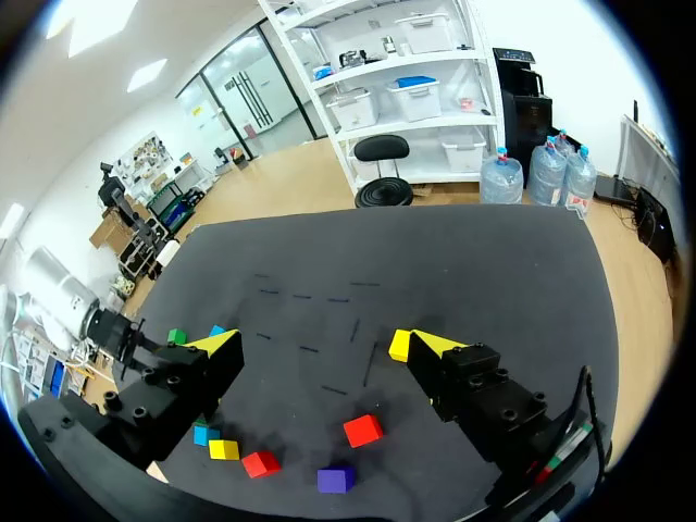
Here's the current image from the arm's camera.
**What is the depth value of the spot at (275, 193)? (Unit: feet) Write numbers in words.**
nine feet

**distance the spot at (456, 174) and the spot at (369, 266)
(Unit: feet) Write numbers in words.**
four feet

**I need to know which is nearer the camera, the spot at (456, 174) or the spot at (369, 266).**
the spot at (369, 266)

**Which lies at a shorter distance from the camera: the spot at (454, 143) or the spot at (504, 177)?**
the spot at (504, 177)

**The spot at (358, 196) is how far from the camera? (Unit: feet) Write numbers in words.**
four feet

